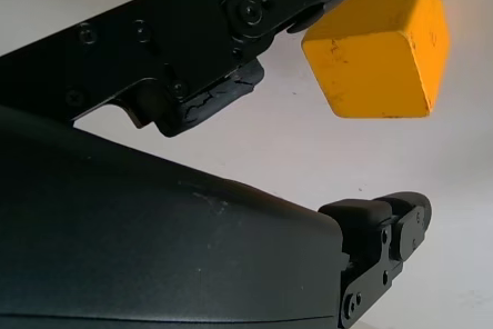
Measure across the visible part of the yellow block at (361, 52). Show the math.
True size ≈ 6.8 cm
Edges: (310, 63), (448, 34)
Apparent size = √((448 - 310)² + (63 - 34)²) = 141 px
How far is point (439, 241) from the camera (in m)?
0.37
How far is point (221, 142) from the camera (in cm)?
38.4
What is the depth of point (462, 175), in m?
0.29
